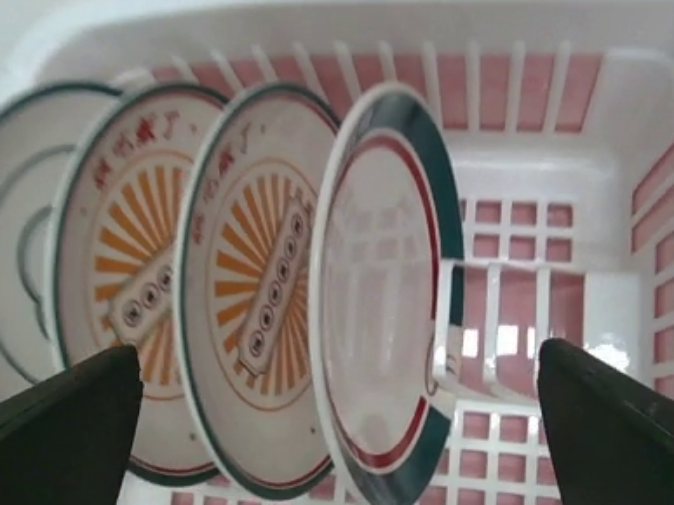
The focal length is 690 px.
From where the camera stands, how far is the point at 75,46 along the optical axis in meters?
0.313

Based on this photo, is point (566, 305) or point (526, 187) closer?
point (566, 305)

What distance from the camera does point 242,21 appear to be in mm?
303

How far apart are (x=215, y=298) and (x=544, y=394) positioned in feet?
0.505

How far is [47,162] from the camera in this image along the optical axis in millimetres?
311

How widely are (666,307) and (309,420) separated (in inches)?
6.56

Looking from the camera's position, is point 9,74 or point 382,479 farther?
point 9,74

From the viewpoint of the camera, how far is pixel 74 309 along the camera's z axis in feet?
0.837

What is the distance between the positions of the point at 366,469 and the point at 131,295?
120 millimetres

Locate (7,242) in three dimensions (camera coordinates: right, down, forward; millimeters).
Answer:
(-138, -4, 294)

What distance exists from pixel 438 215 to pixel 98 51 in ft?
0.582

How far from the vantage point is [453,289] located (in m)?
0.346

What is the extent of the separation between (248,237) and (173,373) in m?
0.076

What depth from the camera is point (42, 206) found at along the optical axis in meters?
0.310

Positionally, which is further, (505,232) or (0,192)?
(505,232)

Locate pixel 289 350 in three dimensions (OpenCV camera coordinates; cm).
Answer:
(-2.1, 4.5, 31.4)

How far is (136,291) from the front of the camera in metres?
0.293

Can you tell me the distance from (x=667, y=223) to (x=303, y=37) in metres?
0.179

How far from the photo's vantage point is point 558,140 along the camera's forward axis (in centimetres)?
37.4

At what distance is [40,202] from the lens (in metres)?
0.309

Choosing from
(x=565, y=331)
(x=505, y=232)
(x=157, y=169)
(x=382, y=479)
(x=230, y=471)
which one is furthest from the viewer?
(x=505, y=232)

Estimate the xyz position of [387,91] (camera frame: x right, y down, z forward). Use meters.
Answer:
(0.020, -0.062, 0.269)

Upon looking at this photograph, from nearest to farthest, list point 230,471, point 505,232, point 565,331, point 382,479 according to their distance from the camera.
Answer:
point 230,471 → point 382,479 → point 565,331 → point 505,232
